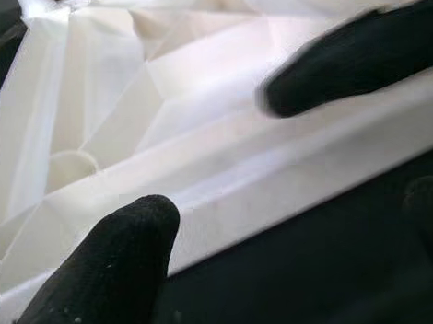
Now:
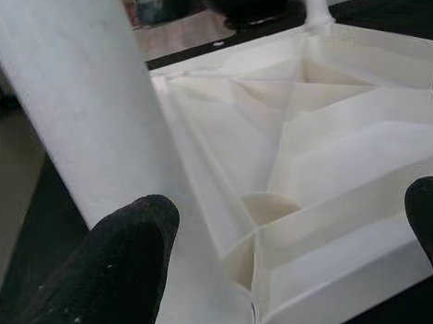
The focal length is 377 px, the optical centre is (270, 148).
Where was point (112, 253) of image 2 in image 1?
on the gripper
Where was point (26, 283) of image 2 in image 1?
out of view
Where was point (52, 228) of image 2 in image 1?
out of view
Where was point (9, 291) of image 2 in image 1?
out of view
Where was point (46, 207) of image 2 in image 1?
out of view
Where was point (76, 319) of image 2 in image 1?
on the gripper
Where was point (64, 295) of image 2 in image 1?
on the gripper
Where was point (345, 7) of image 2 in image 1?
out of view
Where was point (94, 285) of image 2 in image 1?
on the gripper
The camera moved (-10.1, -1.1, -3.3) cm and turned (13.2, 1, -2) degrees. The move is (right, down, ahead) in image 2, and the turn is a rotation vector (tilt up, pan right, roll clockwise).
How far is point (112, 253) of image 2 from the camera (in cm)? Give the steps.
Same point in image 1: it moves with the camera, so can't triangulate
Depth by eye ≈ 6.9 cm
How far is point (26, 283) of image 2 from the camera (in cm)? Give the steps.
Same point in image 1: out of view, so can't triangulate
Depth by eye ≈ 25.5 cm
